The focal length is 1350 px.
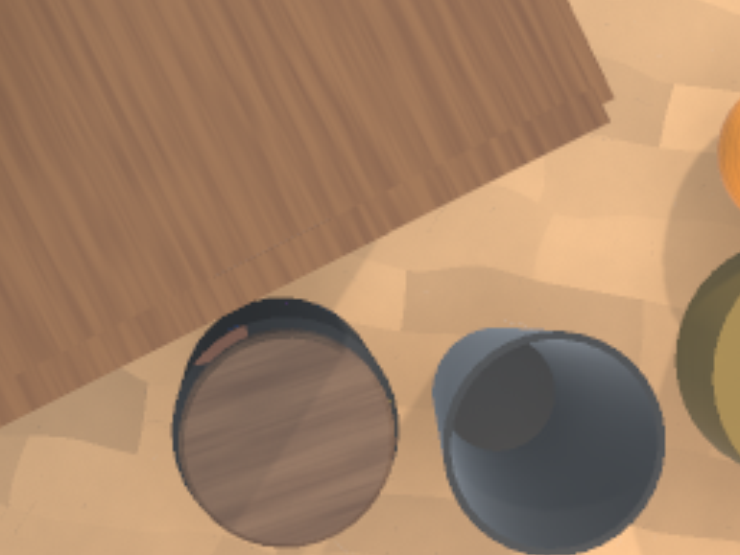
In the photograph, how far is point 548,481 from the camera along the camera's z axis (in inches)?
21.64

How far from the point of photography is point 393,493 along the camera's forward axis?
59.6 centimetres

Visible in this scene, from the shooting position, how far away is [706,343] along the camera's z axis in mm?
565

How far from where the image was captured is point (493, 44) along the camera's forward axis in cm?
31.0

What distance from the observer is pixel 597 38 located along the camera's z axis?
1.927ft

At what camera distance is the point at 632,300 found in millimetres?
599

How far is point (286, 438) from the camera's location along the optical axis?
48.7cm

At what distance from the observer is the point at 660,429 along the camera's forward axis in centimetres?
48.8
